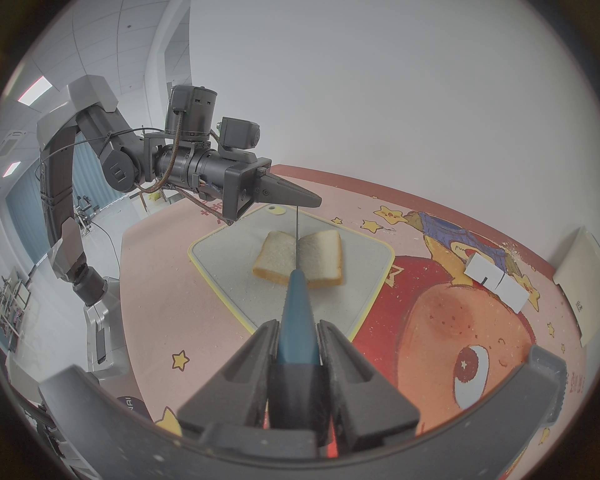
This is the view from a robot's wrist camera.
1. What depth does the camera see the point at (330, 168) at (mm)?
498
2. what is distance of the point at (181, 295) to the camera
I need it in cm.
16.4
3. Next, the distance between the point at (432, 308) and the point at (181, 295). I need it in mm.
290
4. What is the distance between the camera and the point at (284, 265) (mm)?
181
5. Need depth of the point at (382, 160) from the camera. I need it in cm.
38.0
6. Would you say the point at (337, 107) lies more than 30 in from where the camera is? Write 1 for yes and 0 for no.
0
